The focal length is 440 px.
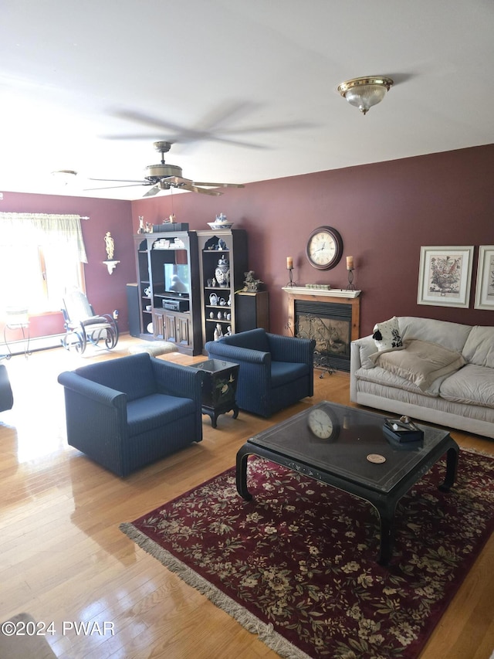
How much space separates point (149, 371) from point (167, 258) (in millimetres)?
4048

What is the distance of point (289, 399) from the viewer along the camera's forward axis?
14.2ft

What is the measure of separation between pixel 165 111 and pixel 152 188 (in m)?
1.04

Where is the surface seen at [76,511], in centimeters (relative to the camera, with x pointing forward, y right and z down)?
(277, -108, 115)

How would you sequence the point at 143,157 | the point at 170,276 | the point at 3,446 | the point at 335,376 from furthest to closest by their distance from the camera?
the point at 170,276
the point at 335,376
the point at 143,157
the point at 3,446

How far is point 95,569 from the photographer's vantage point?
88.7 inches

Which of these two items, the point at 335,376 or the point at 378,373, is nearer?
the point at 378,373

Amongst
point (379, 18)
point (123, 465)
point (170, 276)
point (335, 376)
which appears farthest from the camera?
point (170, 276)

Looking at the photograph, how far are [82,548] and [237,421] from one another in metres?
1.92

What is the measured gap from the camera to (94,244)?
7668 millimetres

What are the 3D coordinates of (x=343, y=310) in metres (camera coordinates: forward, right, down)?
(5.43, 1.21, -0.23)

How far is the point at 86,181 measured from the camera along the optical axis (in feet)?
19.4

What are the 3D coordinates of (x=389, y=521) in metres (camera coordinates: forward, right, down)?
(2.17, 0.71, 0.95)

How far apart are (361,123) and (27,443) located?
3776 millimetres

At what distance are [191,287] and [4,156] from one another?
2951 millimetres

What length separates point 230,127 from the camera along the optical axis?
3355mm

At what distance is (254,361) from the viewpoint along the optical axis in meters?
4.02

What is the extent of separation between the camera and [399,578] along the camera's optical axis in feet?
7.07

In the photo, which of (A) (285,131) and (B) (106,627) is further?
(A) (285,131)

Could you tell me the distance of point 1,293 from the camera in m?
6.68

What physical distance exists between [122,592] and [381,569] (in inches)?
50.8

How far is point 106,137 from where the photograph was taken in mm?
3619

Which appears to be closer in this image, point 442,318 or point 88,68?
point 88,68
